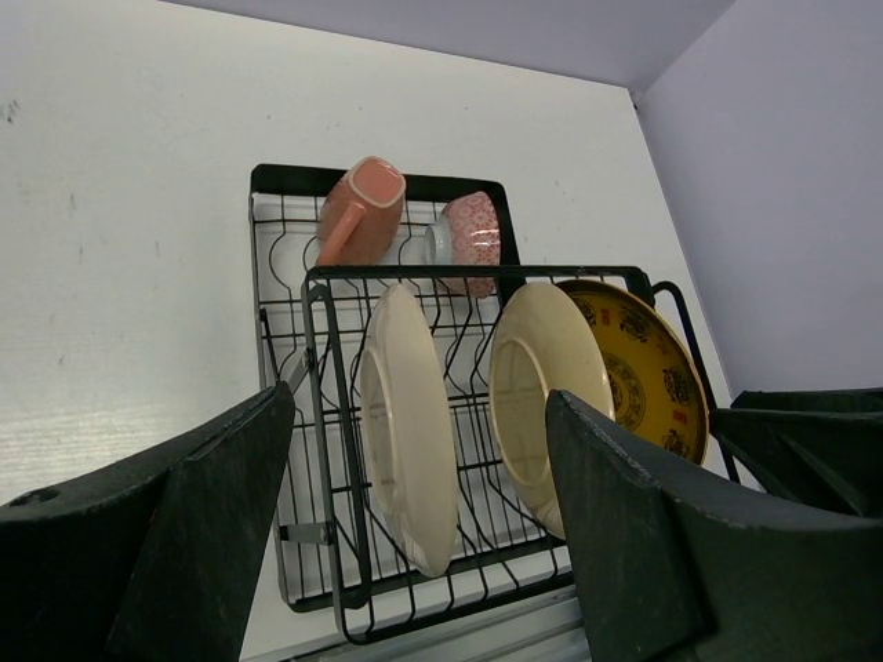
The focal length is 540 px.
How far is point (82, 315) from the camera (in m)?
0.485
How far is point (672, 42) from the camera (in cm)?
84.4
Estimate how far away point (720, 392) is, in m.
0.787
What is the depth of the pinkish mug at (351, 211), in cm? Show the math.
Physical size ≈ 7.8 cm
Edges: (322, 209), (401, 216)
Size in the image = √((401 − 322)² + (216 − 209)²) = 79 px
Distance from the camera = focal length × physical size ÷ size in the image = 540 × 7.8 ÷ 79 = 53.3 cm
